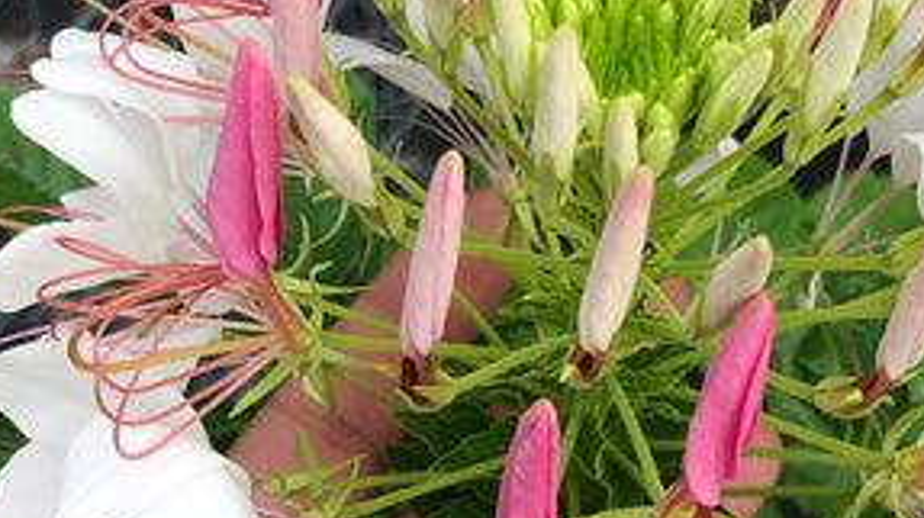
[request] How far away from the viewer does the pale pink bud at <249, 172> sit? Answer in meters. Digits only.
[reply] 0.304
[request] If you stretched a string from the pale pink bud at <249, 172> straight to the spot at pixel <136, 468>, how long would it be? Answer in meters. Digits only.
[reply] 0.043
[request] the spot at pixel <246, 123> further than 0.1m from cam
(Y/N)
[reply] Y.
